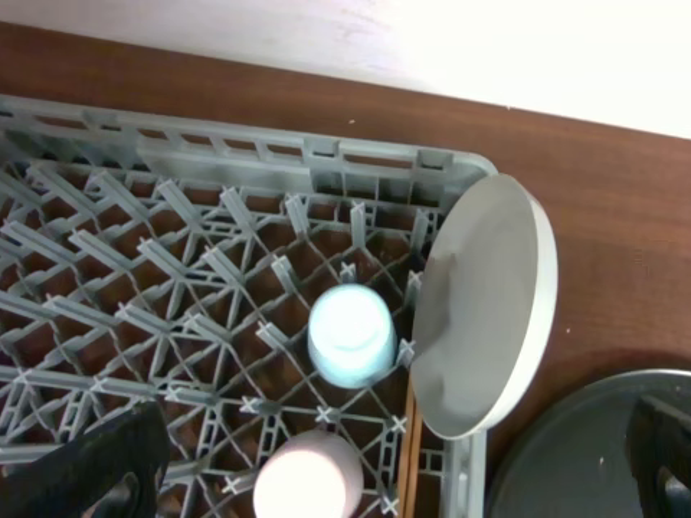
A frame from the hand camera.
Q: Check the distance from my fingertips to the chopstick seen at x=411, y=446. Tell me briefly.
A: approx 31.2 cm
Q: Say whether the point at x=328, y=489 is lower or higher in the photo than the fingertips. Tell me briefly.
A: The point at x=328, y=489 is lower in the photo.
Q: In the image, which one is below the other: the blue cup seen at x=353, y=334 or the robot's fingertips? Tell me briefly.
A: In the image, the robot's fingertips are below the blue cup seen at x=353, y=334.
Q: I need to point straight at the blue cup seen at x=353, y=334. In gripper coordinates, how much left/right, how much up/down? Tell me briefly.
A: Move the gripper 3.3 cm left and 11.7 cm down.
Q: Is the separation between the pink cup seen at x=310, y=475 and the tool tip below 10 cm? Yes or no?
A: No.
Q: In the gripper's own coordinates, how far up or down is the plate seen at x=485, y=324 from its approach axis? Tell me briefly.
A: It's 11.5 cm down in the gripper's frame.
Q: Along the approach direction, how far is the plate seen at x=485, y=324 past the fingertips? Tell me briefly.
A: 20.7 cm more.
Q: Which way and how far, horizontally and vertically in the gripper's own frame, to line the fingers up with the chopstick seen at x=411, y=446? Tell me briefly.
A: Move the gripper 0.8 cm right and 23.4 cm down.
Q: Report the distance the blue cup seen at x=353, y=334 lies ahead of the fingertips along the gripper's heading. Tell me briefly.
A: 19.8 cm from the fingertips.
